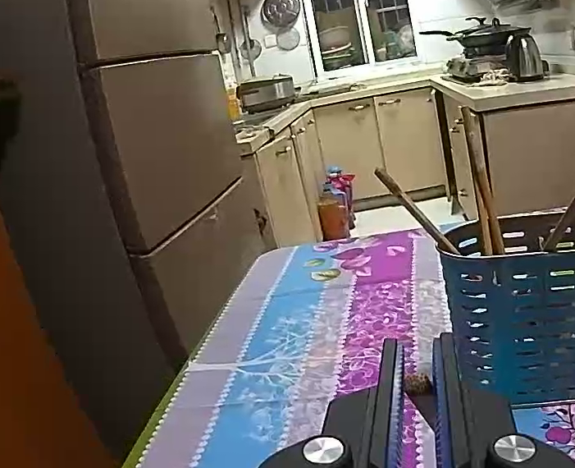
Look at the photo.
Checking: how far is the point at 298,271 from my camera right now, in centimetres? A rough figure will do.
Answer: Roughly 75cm.
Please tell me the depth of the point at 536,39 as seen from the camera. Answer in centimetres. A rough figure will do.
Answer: Roughly 228cm.
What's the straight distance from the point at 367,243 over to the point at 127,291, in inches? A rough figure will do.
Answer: Roughly 19in.
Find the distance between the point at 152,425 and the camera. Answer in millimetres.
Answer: Roughly 481mm.
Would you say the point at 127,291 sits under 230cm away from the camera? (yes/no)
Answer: Yes.
